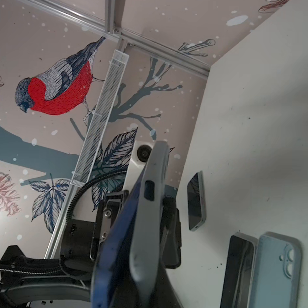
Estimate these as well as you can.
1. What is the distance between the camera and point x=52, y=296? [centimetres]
36.1 centimetres
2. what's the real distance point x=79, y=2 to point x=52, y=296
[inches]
31.8 inches
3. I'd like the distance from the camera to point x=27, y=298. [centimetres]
36.7 centimetres
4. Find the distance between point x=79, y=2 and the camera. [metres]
0.736 metres
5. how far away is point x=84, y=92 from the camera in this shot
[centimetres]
81.4 centimetres
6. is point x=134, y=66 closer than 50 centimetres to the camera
no
